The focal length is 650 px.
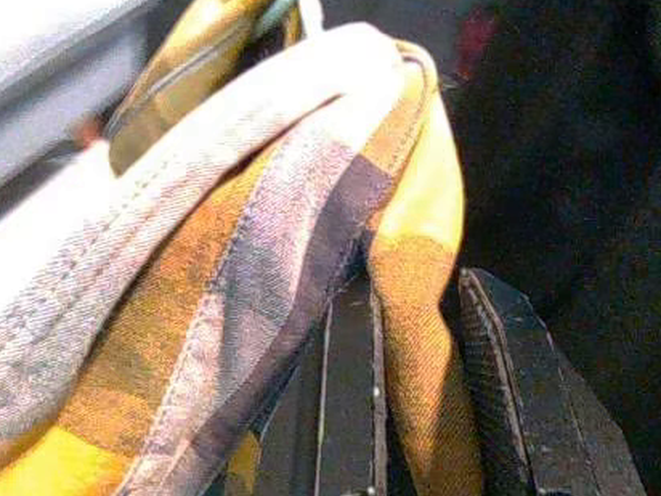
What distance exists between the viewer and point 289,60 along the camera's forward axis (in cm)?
10.5

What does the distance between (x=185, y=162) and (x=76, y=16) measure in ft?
2.753

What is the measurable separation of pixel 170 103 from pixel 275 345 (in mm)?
79

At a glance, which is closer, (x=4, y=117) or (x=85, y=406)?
(x=85, y=406)

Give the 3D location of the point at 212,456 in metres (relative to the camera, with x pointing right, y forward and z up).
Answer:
(-0.018, 0.105, -0.032)

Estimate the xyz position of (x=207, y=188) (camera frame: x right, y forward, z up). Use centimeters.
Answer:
(-1.8, 9.8, 0.9)

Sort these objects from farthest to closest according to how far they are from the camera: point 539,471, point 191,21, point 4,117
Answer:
point 4,117
point 191,21
point 539,471

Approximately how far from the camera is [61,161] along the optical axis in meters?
1.067

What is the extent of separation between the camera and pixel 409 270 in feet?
0.319

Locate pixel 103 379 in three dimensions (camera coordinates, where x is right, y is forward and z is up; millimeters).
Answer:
(-33, 99, -19)

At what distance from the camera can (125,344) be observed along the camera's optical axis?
3.87 inches

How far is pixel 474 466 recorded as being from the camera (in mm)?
87

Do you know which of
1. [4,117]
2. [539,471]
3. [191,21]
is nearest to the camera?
[539,471]

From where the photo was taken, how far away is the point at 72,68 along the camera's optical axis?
86.2 cm

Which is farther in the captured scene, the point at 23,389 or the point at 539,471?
the point at 23,389

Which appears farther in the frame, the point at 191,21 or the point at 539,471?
the point at 191,21

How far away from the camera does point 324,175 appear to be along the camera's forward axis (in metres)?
0.097

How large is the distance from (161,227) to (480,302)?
0.047 metres

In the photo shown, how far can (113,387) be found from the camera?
99 mm

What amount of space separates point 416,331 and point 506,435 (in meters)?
0.023

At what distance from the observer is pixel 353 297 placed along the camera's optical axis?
9.3 cm

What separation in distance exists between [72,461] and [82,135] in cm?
104.5
